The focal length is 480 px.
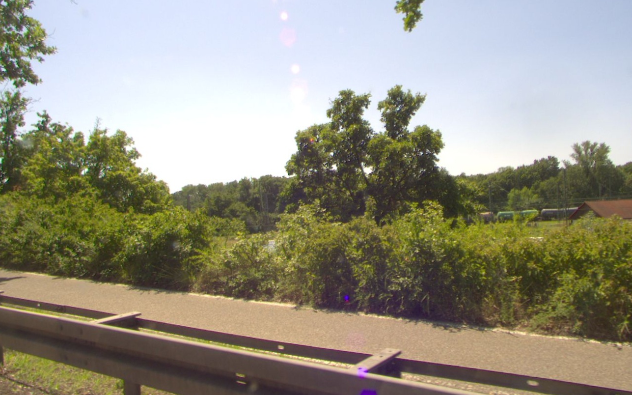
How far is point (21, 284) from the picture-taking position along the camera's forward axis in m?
9.38

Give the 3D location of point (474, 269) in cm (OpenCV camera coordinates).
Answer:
(199, 87, 598)

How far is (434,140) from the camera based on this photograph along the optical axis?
12142 millimetres

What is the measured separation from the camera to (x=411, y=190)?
14.0 metres

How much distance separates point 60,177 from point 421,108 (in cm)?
1247

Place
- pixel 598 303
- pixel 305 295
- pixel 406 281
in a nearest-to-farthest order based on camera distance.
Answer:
pixel 598 303 → pixel 406 281 → pixel 305 295

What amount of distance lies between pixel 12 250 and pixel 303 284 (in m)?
8.59

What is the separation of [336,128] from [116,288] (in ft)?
25.9

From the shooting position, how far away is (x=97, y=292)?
8252 millimetres

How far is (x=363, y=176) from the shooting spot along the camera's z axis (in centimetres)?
1461

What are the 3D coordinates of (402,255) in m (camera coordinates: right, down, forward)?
(1.15, 0.75, 6.38)

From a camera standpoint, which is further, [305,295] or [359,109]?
[359,109]

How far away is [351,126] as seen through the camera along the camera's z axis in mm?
13633

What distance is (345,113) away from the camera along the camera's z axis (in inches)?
553

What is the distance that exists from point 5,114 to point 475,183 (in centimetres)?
1822

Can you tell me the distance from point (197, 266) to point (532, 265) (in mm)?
5601

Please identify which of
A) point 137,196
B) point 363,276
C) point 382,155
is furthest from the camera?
point 137,196

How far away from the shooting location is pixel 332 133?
520 inches

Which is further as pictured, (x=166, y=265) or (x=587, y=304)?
(x=166, y=265)

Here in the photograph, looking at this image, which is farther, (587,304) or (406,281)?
(406,281)

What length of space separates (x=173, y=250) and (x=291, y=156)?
5.12 metres

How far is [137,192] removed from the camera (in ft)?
51.9

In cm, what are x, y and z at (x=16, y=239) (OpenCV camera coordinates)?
(-730, 99, 1189)
